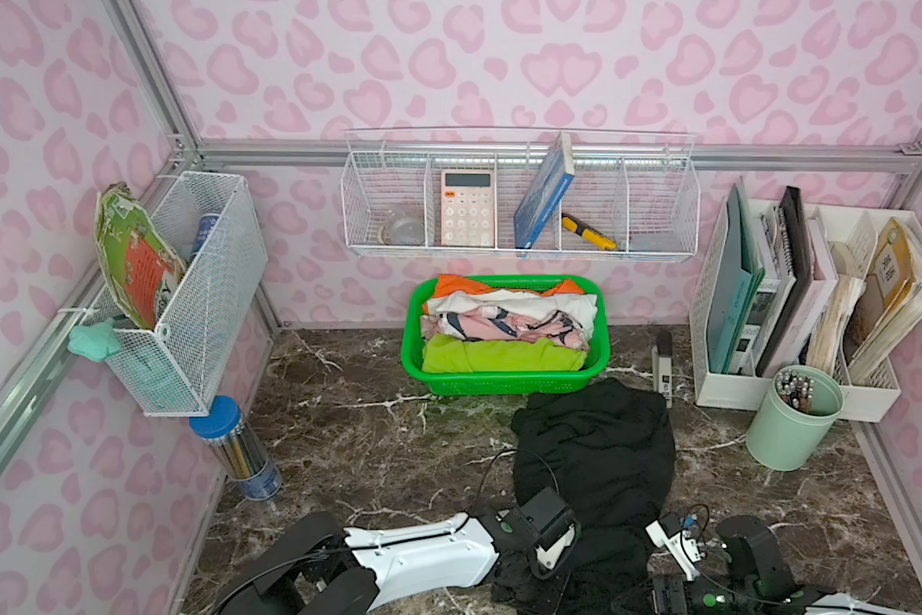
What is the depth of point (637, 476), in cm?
100.1
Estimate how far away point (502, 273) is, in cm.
118.5
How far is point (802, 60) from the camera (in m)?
0.877
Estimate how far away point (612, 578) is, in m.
0.853
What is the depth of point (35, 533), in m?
0.684
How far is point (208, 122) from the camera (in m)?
0.942
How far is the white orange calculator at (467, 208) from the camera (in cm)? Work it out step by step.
Actual size ≈ 12.8 cm
Endpoints: (467, 169), (467, 247)
Size in pixels = 247 - 169 = 78 px
Focal length ≈ 590 px
Distance = focal length × actual size / size in pixels = 590 × 12.8 / 78 = 96.8 cm
